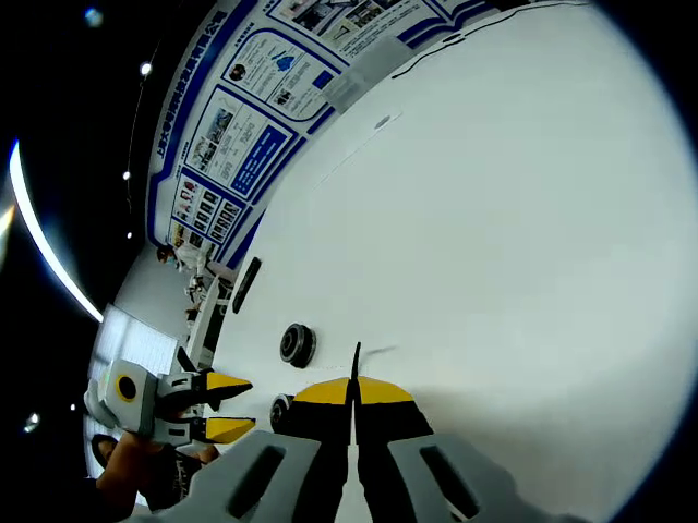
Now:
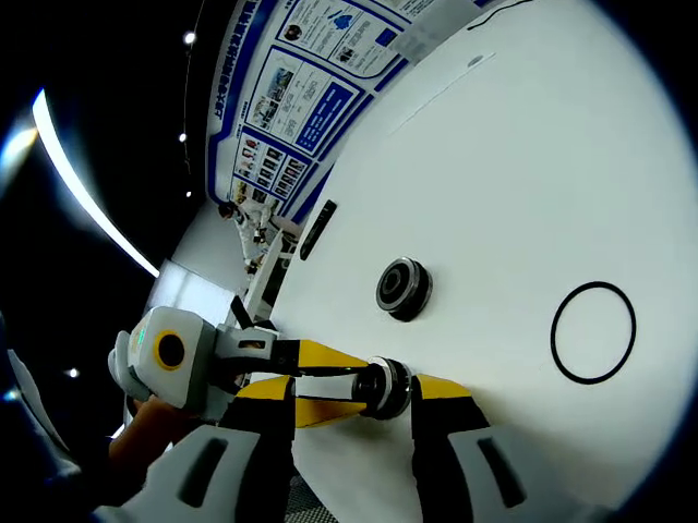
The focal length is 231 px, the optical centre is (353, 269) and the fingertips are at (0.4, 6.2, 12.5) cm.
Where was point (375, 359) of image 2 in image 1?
[280, 395]
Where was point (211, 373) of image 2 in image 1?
[156, 409]
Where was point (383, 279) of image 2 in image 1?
[283, 339]
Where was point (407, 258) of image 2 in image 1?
[297, 324]
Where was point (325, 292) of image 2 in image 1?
[252, 344]
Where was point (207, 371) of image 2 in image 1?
[154, 406]
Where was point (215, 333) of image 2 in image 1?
[156, 380]
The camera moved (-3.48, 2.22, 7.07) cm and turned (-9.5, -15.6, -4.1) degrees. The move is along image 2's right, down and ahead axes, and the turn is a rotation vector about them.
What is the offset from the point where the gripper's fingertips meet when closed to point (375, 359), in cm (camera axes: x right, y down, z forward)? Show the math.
In image 1: (280, 395)
Lens distortion: too large to triangulate
Depth ≈ 14.0 cm
Right of the camera ≈ 1.4 cm
Down from the camera ≈ 5.7 cm
From the fingertips = (right, down, depth) − fingertips = (1.4, 5.7, 14.0) − (0.4, 6.2, 12.5) = (1.0, -0.5, 1.5) cm
Between the fingers? maybe
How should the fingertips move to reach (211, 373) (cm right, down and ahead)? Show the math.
In image 1: (156, 409)
Lens distortion: too large to triangulate
Depth ≈ 14.7 cm
Right of the camera ≈ -11.5 cm
Down from the camera ≈ 8.4 cm
From the fingertips = (right, down, depth) − fingertips = (-11.5, 8.4, 14.7) − (0.4, 6.2, 12.5) = (-11.9, 2.2, 2.2) cm
Between the fingers? no
